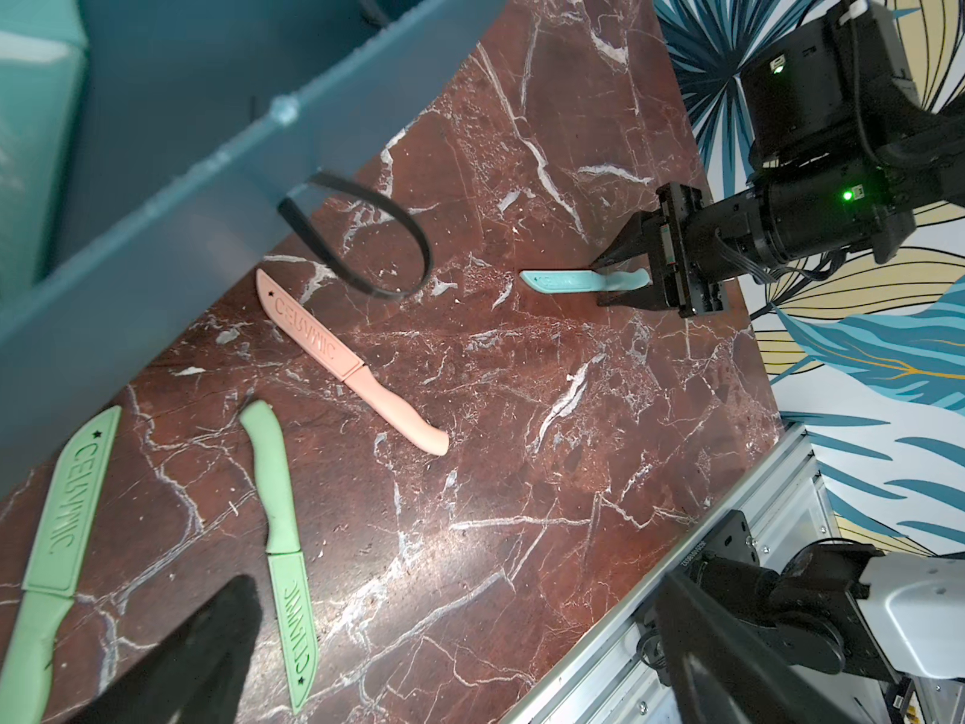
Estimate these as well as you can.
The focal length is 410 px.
The lateral shift required before the jaws line up with the green knife seen at (x=80, y=469) is 19.0 cm left.
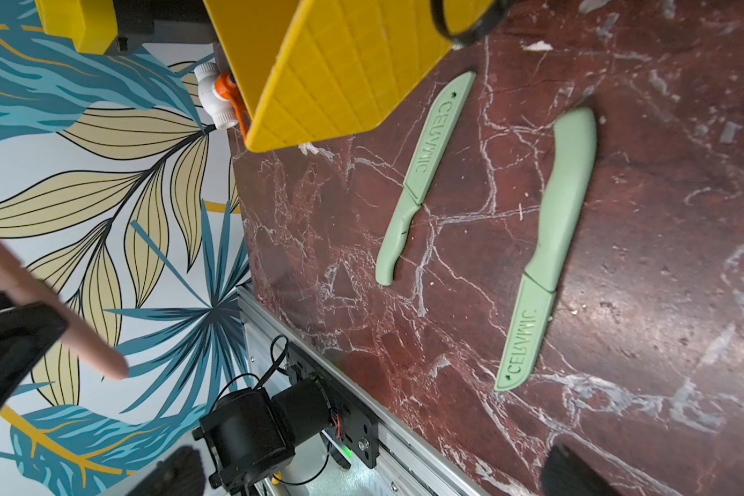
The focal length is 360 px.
The lateral shift required before the jaws line up with the stowed green knife seen at (x=448, y=105) is 4.7 cm right.
